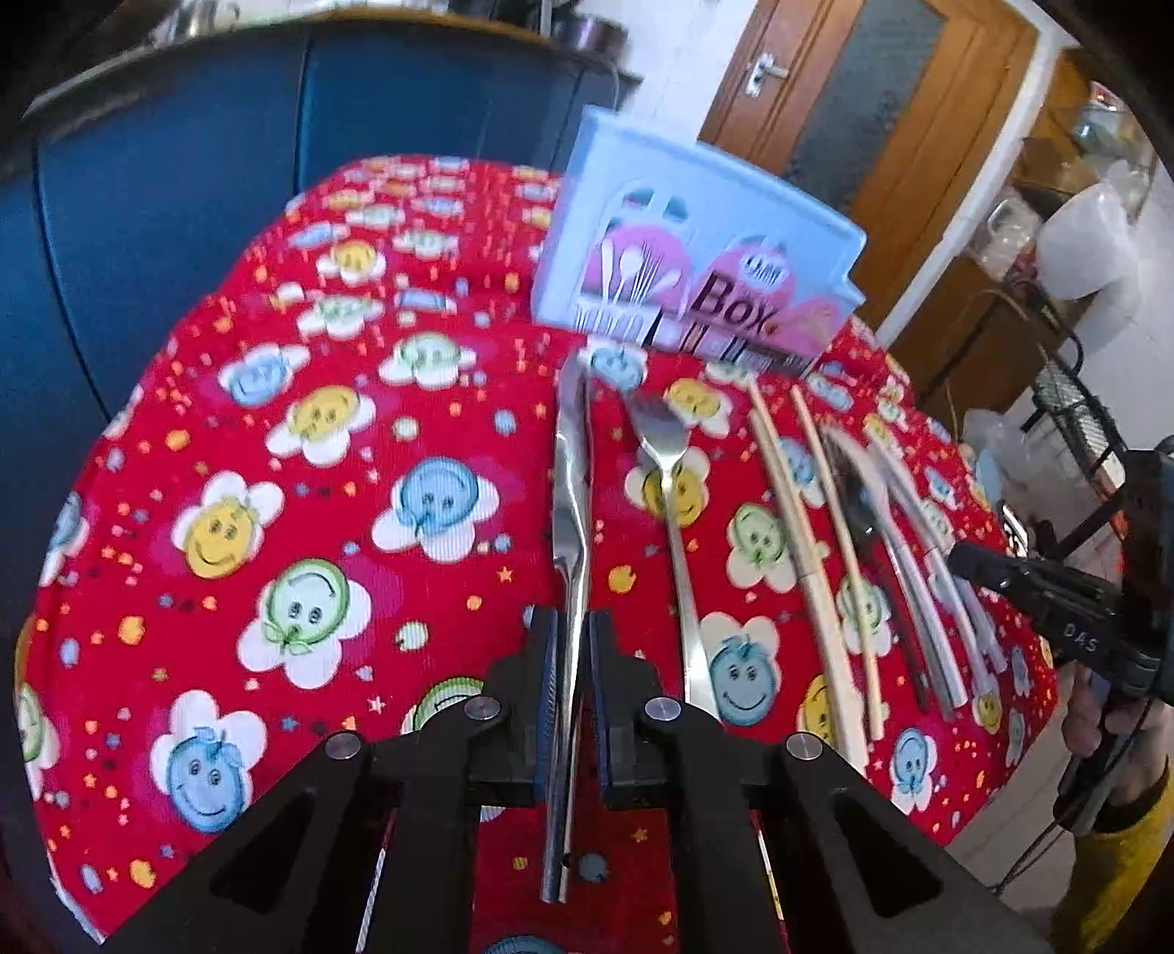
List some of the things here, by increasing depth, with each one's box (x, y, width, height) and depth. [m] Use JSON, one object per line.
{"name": "wooden chopstick", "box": [748, 376, 120, 398], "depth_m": 0.123}
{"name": "wooden chopstick", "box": [790, 386, 94, 355], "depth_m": 0.160}
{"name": "silver metal fork", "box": [624, 393, 96, 328], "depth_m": 0.172}
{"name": "light blue plastic box", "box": [532, 107, 334, 267], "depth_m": 0.172}

